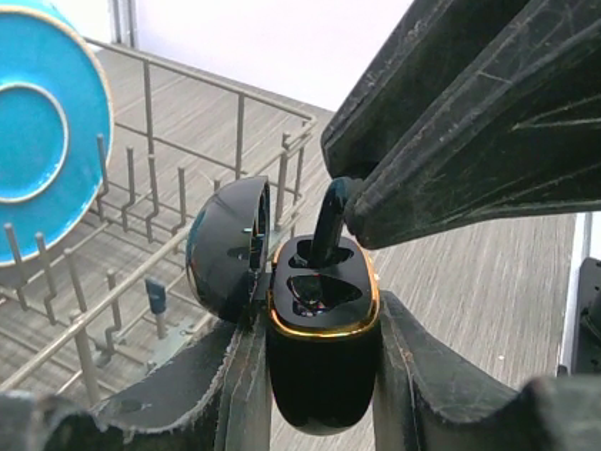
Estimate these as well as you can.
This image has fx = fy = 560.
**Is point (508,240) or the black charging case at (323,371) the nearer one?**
black charging case at (323,371)

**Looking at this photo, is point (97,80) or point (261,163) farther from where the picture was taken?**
point (261,163)

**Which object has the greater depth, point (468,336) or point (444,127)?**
point (468,336)

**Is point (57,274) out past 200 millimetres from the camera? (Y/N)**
Y

